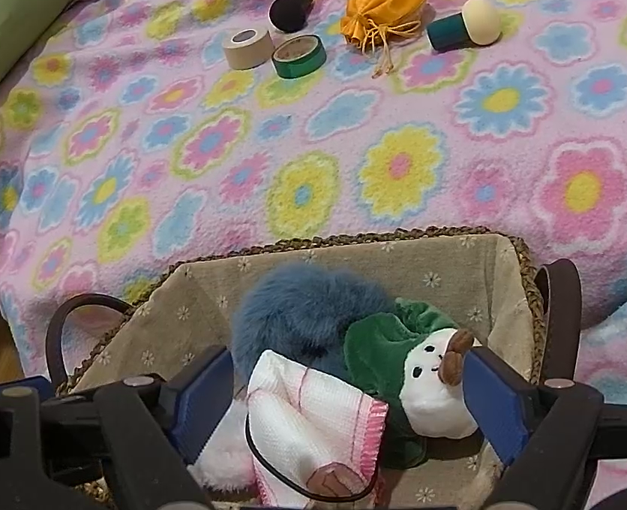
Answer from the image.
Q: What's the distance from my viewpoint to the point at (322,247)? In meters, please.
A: 0.332 meters
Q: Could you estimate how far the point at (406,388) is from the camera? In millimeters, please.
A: 256 millimeters
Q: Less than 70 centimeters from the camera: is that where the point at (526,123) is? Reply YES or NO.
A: YES
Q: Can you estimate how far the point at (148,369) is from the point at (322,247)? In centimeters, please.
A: 13.0 centimeters
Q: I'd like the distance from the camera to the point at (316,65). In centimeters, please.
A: 46.8 centimeters
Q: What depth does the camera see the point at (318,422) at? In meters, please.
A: 0.244 meters
